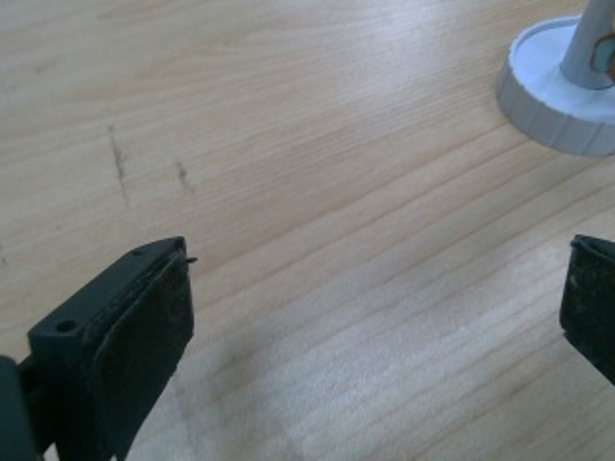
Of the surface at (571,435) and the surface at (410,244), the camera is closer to the surface at (571,435).
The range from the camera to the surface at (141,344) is 0.072 meters.
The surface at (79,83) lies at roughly 0.185 meters from the camera.
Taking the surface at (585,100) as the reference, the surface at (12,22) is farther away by 0.080 meters.
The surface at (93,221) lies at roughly 0.146 meters from the camera.
